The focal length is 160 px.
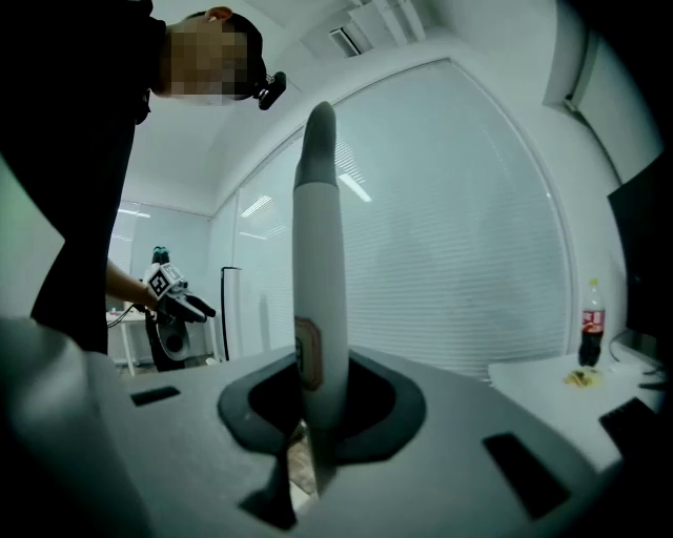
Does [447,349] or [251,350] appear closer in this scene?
[447,349]

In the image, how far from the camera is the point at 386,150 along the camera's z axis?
25.04 inches

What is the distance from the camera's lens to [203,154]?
1.97 metres

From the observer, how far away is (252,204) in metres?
1.37

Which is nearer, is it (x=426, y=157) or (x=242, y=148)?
(x=426, y=157)

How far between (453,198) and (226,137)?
3164 mm

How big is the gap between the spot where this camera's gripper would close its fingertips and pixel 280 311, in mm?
1036

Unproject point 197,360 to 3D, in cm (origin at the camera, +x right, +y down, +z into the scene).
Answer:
(-202.5, 141.0, 175.6)

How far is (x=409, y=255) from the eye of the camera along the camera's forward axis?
0.58 metres

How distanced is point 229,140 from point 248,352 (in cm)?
325.6

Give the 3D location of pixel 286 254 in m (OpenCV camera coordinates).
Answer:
(-0.295, -0.086, 1.021)

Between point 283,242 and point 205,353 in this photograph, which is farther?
point 205,353

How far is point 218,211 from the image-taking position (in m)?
2.03

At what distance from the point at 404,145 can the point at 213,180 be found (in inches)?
118.57

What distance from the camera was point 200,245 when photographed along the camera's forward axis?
209.4 cm

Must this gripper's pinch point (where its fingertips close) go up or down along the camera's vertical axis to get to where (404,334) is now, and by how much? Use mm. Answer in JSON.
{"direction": "down", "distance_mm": 216}

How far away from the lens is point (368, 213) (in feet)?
2.27

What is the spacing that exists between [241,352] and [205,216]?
7.841ft

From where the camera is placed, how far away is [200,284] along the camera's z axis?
2.05m

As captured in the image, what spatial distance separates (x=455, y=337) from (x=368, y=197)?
2.256 ft

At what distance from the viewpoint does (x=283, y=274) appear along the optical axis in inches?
40.73

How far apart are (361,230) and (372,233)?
61 mm

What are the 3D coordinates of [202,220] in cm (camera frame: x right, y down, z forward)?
(-211.7, -78.5, 212.7)

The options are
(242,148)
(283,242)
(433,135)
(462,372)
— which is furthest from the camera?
(242,148)

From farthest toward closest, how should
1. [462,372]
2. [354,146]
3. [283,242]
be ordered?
[283,242], [354,146], [462,372]

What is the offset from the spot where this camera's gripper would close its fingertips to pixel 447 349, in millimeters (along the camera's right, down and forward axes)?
(435, 249, 364)

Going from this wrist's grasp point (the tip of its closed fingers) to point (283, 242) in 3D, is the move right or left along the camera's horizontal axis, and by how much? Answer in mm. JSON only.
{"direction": "left", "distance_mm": 320}
